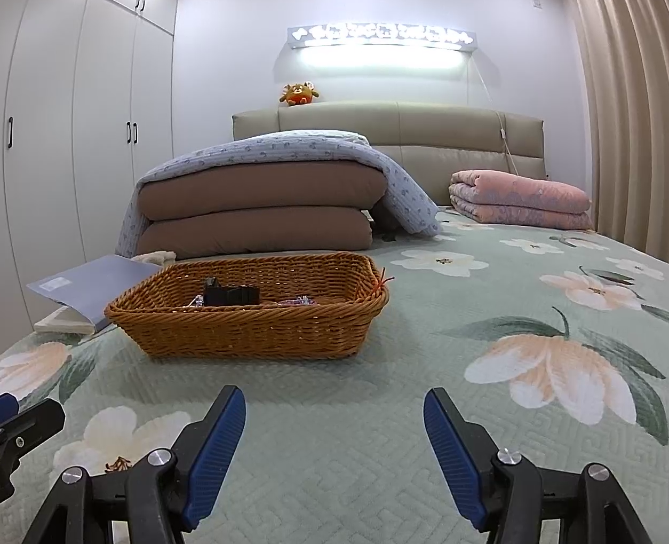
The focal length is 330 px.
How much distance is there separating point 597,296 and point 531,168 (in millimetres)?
1594

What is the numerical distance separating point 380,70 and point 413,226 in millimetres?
1501

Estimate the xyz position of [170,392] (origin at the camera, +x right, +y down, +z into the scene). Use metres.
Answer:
(-0.146, 0.104, 0.250)

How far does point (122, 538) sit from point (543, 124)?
2.517 meters

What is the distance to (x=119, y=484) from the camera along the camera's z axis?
5.7 centimetres

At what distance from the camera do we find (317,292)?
432 millimetres

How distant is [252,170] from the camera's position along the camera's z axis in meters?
0.740

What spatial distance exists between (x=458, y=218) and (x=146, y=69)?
2002 mm

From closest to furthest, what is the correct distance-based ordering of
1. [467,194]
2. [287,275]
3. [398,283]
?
[287,275] → [398,283] → [467,194]

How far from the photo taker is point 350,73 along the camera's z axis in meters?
1.793

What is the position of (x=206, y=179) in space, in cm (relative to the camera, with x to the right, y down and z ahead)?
(-30.7, -22.9, 73.2)

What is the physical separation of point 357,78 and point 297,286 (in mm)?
1854

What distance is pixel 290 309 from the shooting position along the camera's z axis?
0.859 feet

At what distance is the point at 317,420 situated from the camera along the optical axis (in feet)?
0.724

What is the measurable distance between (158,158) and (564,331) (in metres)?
2.180

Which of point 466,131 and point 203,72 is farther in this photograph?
point 203,72

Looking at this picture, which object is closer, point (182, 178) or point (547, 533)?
point (547, 533)

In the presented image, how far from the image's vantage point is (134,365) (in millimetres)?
292

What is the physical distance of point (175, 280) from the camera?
1.388 feet

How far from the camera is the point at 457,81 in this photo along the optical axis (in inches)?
68.78

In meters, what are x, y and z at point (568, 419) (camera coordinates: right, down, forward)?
(0.183, 0.109, 0.186)

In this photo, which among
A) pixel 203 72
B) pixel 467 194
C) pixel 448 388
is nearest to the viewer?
pixel 448 388

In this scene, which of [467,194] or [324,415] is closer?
[324,415]
